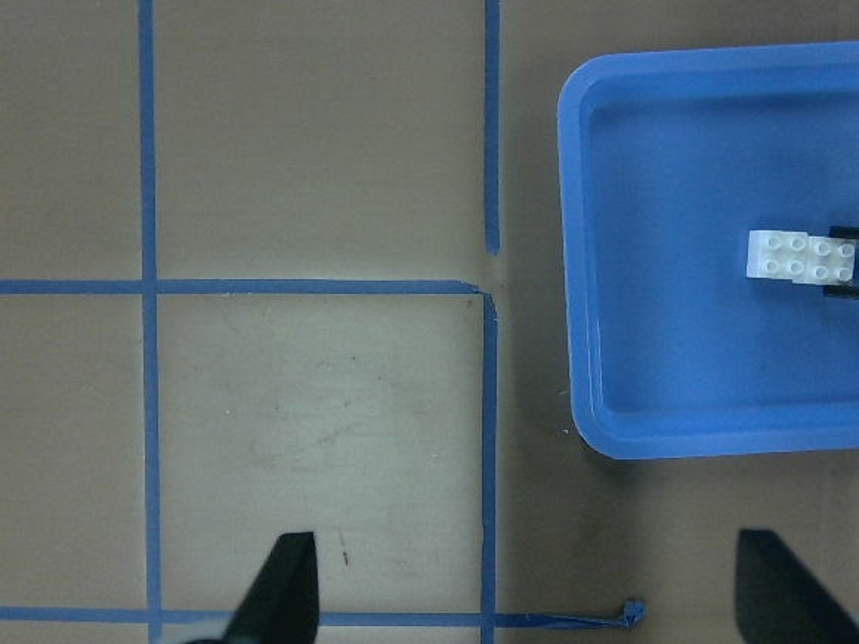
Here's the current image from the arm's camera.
### Can you tell whether the blocks is broader than 8 centimetres?
No

### What is the maximum extent of the blocks (centimetres)? A rough figure will do. Leave out the unit.
7

### Please tell me the depth of the tray as seen from the camera. Measure in centimetres. A rough figure will do. Leave out the unit.
45

